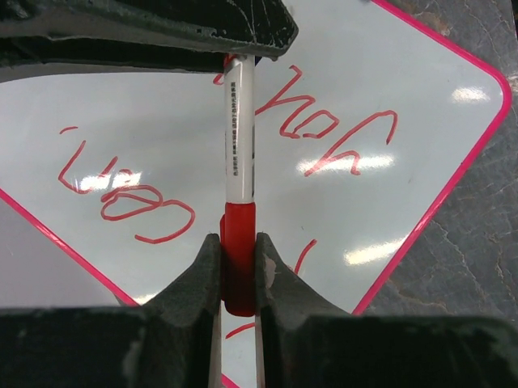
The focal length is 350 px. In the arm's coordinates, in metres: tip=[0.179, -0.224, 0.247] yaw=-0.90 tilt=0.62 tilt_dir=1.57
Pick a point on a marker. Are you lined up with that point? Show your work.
Marker: pixel (238, 221)
Spot straight below the gripper: (334, 138)
Offset right in the picture ~ 0.011 m, ignoring height (the point only appears left of the landing spot because of the viewpoint)
Offset up in the picture ~ 0.023 m, ignoring height (the point only appears below the landing spot because of the viewpoint)
Picture right, in the arm's axes = (cos(yaw), sin(yaw)) = (cos(-0.90), sin(-0.90)) = (0.622, -0.783)
Picture up, in the arm's axes = (-sin(yaw), cos(yaw)) = (0.783, 0.622)
Move = offset right * picture right + offset up * picture up = 0.011 * (0.622, -0.783) + 0.023 * (0.783, 0.622) = (0.025, 0.006) m
Goal = tip + move = (0.179, -0.224) + (0.025, 0.006) = (0.204, -0.218) m
Length of the move = sqrt(0.025**2 + 0.006**2) = 0.026 m
Lined up (within 0.02 m)? 0.026 >= 0.02, so no
